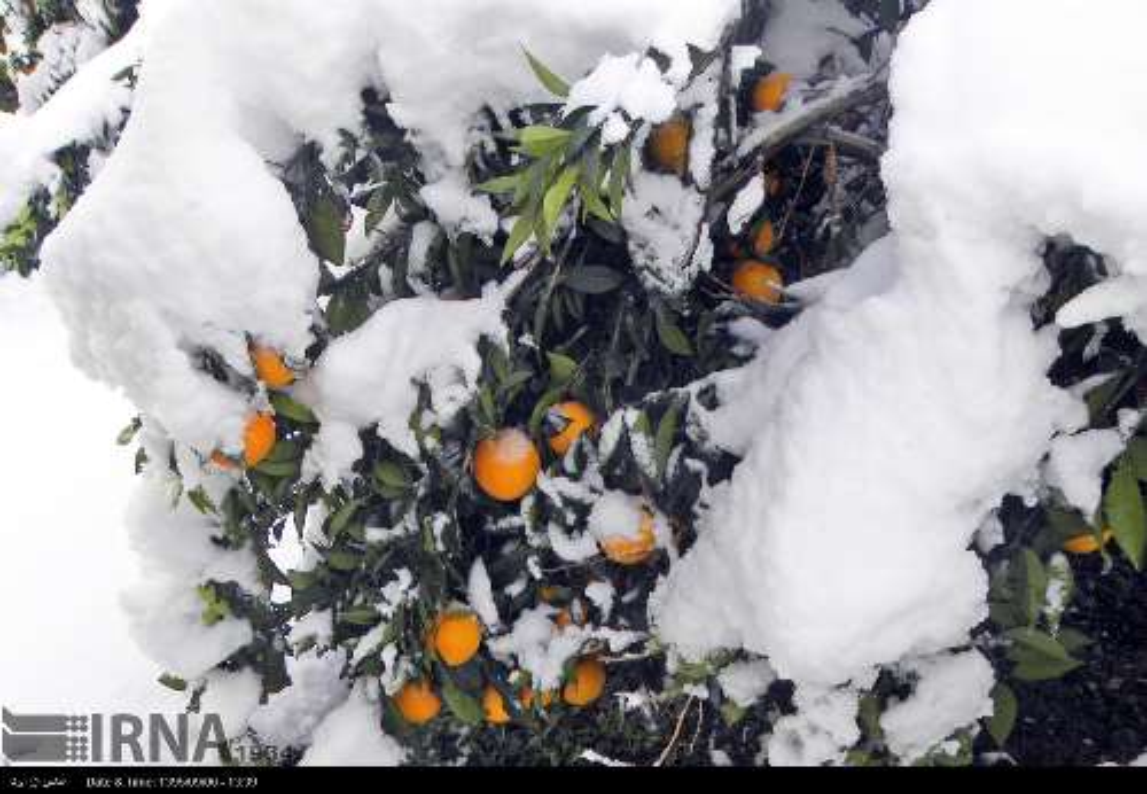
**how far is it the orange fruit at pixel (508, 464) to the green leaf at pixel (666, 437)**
About 0.17 meters.

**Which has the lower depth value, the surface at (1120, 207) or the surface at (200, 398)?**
The surface at (1120, 207).

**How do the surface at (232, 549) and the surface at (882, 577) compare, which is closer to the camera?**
The surface at (882, 577).

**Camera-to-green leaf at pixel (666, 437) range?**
About 1.45 meters.

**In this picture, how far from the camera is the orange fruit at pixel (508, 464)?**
About 1.47 meters.

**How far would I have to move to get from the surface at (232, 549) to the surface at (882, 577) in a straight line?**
About 0.82 meters.

